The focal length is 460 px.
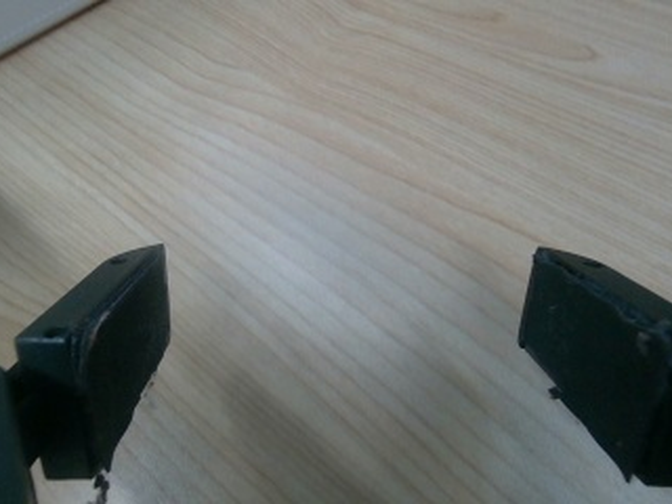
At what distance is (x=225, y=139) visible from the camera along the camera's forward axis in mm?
162

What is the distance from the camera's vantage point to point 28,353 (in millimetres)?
58

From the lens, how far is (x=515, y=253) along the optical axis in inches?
5.52

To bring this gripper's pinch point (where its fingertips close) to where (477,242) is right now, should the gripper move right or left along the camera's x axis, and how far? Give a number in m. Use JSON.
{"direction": "right", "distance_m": 0.043}

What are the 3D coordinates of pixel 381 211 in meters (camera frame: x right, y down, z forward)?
(0.014, -0.013, 0.147)

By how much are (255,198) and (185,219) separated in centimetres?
2.3

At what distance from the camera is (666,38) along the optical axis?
0.196m

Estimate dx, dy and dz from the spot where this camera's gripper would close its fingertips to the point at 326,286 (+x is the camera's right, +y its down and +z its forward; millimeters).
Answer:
(-3, 4, 20)

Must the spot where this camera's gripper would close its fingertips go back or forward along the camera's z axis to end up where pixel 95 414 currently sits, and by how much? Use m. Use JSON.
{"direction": "back", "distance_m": 0.050}

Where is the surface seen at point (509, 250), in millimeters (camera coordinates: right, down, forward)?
(51, 0, 141)

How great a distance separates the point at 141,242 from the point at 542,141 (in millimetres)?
140

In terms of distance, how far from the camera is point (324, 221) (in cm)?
14.5

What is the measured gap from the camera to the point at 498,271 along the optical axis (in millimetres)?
137

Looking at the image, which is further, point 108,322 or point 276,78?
point 276,78

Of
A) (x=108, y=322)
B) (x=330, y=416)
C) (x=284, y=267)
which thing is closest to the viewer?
(x=108, y=322)

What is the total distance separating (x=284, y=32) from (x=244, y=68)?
28 mm

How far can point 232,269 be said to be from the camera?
0.443 feet

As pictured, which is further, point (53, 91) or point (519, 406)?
point (53, 91)

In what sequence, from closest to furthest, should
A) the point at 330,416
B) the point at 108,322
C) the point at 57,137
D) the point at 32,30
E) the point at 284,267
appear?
the point at 108,322 → the point at 330,416 → the point at 284,267 → the point at 57,137 → the point at 32,30

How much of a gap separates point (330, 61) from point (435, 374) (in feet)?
0.428

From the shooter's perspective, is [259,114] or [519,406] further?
[259,114]

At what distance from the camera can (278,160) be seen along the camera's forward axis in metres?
0.158

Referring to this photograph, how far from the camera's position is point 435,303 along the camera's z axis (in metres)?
0.131

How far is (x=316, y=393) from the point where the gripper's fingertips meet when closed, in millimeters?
31

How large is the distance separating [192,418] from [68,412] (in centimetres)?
5.5

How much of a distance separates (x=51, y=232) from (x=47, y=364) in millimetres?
100

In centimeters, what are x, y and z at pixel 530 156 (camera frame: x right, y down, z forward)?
(6.6, -3.3, 16.0)
